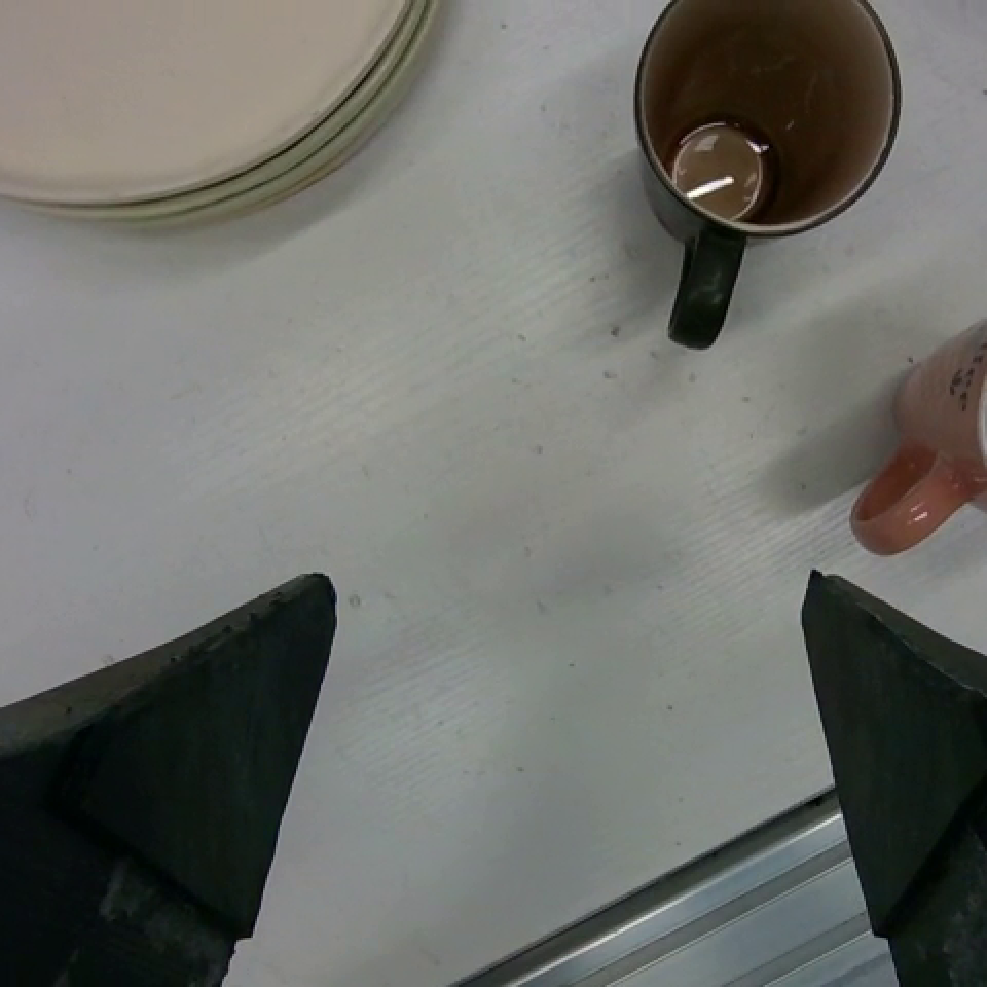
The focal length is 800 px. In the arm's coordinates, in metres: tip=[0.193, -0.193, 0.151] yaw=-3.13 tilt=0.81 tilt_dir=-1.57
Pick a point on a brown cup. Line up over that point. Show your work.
Brown cup: at (768, 101)
Going straight down, the gripper lands at: (571, 555)
Offset right in the picture ≈ 0.063 m
Offset up in the picture ≈ 0.147 m
Picture right, in the arm's axes = (cos(yaw), sin(yaw)) = (cos(-3.13), sin(-3.13)) = (-1.000, -0.012)
Picture up, in the arm's axes = (-sin(yaw), cos(yaw)) = (0.012, -1.000)
Move = offset right × picture right + offset up × picture up = 0.063 × (-1.000, -0.012) + 0.147 × (0.012, -1.000) = (-0.061, -0.148) m
New position = tip + move = (0.193, -0.193) + (-0.061, -0.148) = (0.132, -0.341) m
Length of the move = √((-0.061)² + (-0.148)²) = 0.160 m
Lined up before moving (within 0.02 m)? 0.160 ≥ 0.02, so no
